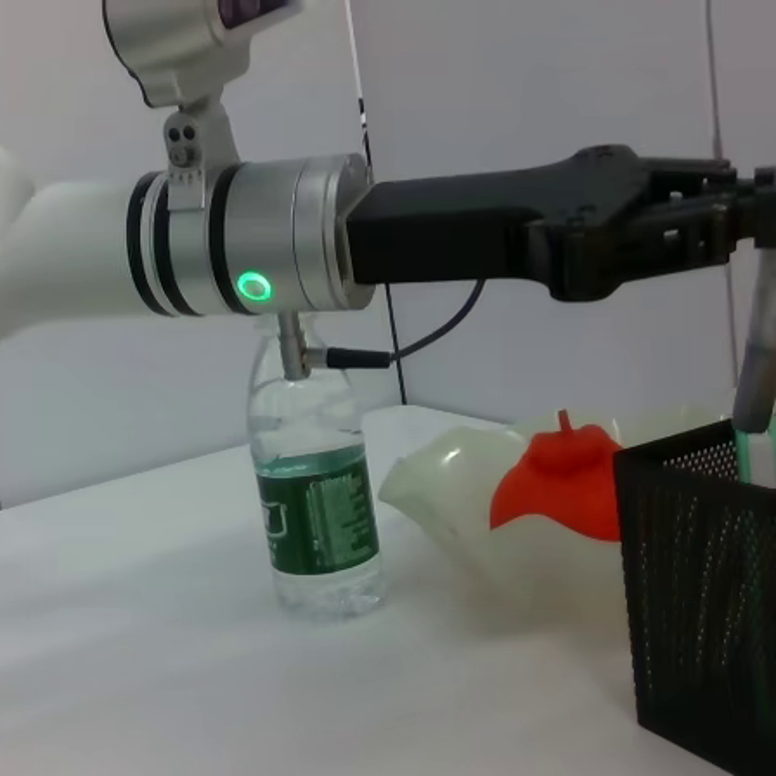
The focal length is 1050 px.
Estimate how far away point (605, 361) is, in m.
0.751
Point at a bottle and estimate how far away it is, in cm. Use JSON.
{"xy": [316, 504], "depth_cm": 53.2}
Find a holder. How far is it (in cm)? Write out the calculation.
Pixel: (712, 591)
Edges: (697, 428), (697, 754)
Size in the image = 754 − 428 = 326 px
Real size ≈ 11.9 cm
Distance = focal length × real size / size in the image = 1050 × 11.9 / 326 = 38.3 cm
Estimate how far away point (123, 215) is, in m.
0.422
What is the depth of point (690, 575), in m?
0.362
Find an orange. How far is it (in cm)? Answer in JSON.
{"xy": [553, 482], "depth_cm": 54.5}
